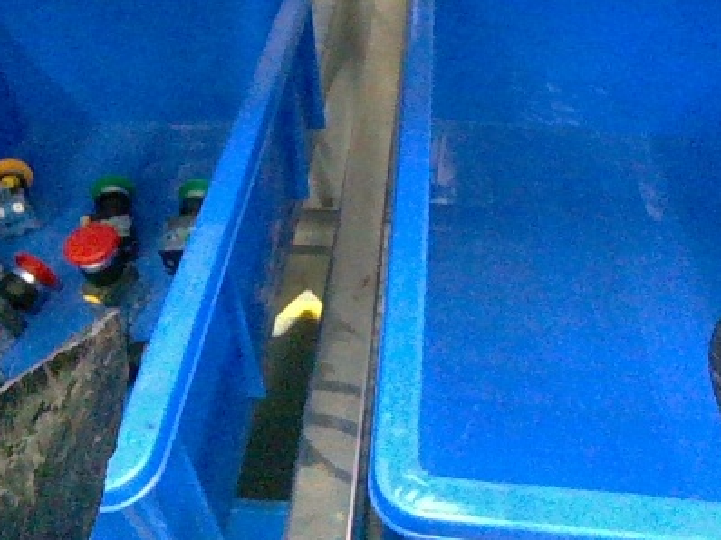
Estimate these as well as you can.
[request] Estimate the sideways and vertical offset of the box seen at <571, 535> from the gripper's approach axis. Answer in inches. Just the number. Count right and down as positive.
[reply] [2.6, 6.2]
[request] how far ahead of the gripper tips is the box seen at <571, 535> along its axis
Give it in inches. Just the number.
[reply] 3.0
